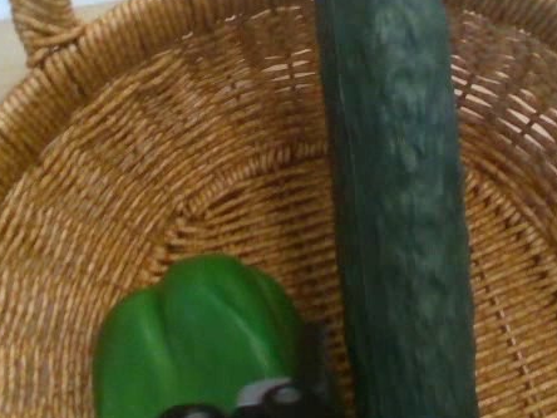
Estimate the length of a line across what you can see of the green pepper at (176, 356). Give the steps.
True size ~ 6.8 cm
Edges: (95, 407), (283, 290)
Size in pixels = sqrt((283 - 95)**2 + (407 - 290)**2) = 221 px
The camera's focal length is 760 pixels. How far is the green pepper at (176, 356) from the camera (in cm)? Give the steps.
Distance = focal length * true size / size in pixels = 760 * 6.8 / 221 = 23.4 cm
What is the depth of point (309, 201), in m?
0.29
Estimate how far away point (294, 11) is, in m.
0.26
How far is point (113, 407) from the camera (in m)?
0.23
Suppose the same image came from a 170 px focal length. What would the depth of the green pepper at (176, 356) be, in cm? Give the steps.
Distance = focal length * true size / size in pixels = 170 * 6.8 / 221 = 5.2 cm
